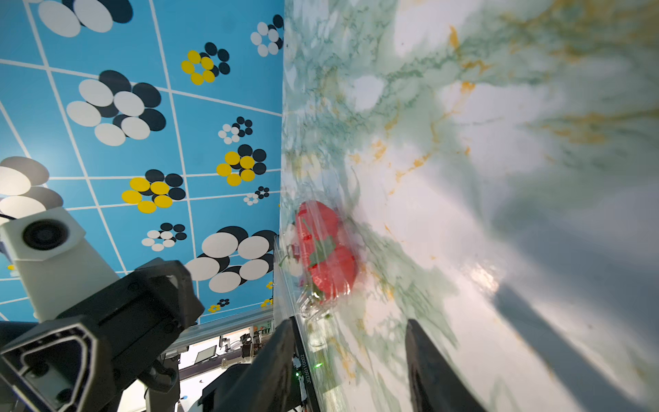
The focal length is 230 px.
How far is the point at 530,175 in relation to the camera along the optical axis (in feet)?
0.257

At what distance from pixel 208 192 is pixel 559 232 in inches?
21.30

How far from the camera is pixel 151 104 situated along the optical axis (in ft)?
1.214

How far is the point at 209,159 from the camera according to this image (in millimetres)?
451

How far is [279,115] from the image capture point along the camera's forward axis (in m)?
0.462

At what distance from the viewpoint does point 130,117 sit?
1.209 feet

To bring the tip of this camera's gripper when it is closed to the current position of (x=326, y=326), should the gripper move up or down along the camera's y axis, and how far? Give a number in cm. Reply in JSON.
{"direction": "down", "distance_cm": 8.4}

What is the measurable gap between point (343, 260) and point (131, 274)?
192 mm

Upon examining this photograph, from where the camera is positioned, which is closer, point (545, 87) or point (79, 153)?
point (545, 87)

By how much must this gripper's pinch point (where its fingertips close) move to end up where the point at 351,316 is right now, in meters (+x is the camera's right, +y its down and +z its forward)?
(0.009, 0.045, 0.111)

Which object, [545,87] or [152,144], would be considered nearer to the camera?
[545,87]

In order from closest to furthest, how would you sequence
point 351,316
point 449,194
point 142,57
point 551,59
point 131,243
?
point 551,59
point 449,194
point 351,316
point 142,57
point 131,243

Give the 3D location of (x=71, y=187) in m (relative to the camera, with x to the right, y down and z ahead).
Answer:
(-0.454, -0.022, 0.386)

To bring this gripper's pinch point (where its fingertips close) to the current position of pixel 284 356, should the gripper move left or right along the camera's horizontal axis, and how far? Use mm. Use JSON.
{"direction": "left", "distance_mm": 21}

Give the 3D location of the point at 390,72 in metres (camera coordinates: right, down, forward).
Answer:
(0.029, -0.072, 0.137)

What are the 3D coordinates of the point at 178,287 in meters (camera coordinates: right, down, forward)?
(-0.127, 0.062, 0.179)

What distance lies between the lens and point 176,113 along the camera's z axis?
0.390 meters

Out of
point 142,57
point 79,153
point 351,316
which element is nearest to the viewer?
point 351,316

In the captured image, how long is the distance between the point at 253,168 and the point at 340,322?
375mm

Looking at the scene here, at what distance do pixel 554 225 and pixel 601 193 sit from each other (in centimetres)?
1.4

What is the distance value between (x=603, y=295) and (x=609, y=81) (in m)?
0.055

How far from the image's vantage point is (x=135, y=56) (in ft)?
1.100

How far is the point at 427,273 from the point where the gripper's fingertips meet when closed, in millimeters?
55

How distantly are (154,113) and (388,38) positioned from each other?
41.7 cm

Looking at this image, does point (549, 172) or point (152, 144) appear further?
point (152, 144)

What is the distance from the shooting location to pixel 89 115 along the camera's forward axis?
348 mm

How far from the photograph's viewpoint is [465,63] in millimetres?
96
